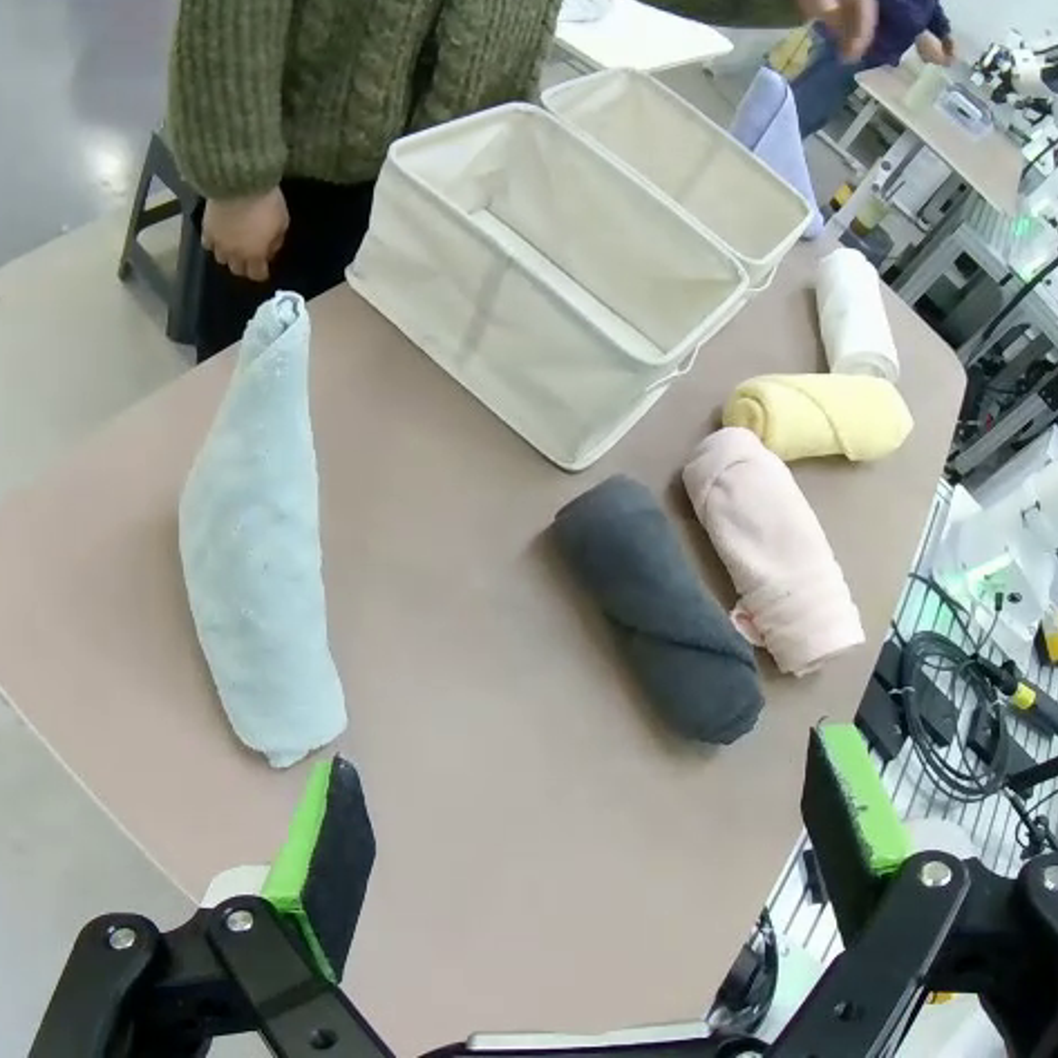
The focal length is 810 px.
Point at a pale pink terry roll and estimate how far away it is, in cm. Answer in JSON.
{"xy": [799, 611], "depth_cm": 61.2}
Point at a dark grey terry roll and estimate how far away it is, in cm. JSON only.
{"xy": [685, 649], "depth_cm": 54.8}
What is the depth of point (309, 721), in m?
0.465
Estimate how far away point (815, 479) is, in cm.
79.9
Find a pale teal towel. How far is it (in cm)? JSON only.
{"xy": [251, 488], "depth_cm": 40.7}
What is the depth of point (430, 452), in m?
0.631
